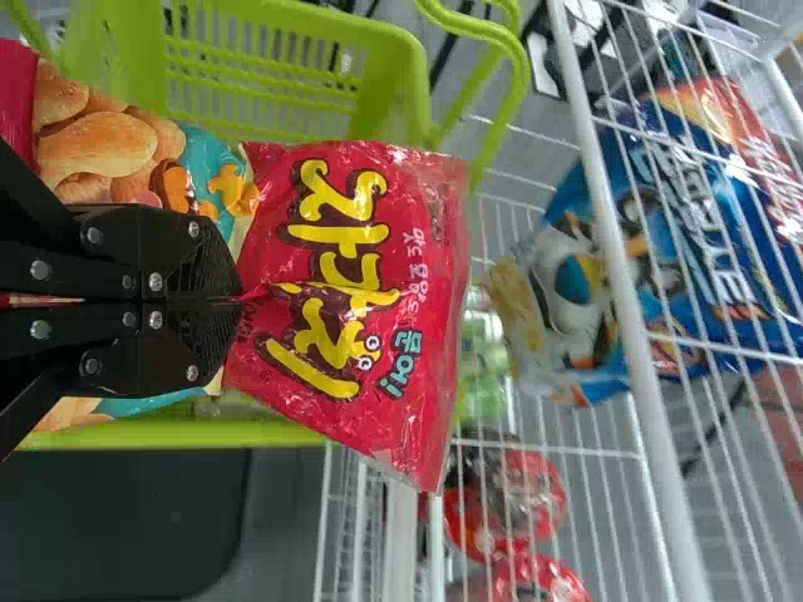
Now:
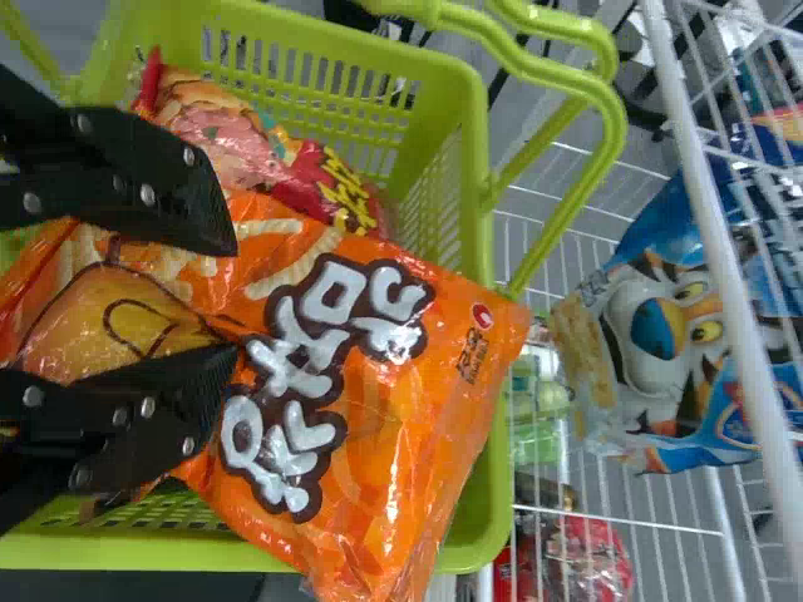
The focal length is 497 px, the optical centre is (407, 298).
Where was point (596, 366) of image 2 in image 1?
[527, 316]
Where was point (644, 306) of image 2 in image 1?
[565, 261]
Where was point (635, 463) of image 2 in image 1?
[566, 401]
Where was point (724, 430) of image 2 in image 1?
hidden
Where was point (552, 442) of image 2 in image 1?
[498, 396]
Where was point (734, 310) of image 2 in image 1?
[611, 244]
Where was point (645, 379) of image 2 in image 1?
[566, 322]
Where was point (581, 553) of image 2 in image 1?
[521, 482]
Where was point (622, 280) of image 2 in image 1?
[547, 240]
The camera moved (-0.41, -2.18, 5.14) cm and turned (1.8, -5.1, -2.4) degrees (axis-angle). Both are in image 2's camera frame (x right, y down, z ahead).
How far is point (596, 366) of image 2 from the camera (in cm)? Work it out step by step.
Match in image 1: (527, 316)
Lens distortion: small
Corrected for the turn = (527, 316) rotated by (-1.8, 5.1, 2.4) degrees = (574, 338)
Parallax in y = 338 − 366 = -28 px
Pixels from centre = 338 − 298 = 40 px
Depth = (focal length × move down − pixels from centre × move ahead) ÷ parallax = (497 × (-2.18) − 40 × 5.14) ÷ (-28) = (-1083.46 − 205.6) ÷ (-28) = -1289.06 ÷ (-28) = 46.0 cm
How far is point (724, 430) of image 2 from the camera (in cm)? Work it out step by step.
Match in image 1: hidden, so can't triangulate
Depth by eye ≈ 36.2 cm
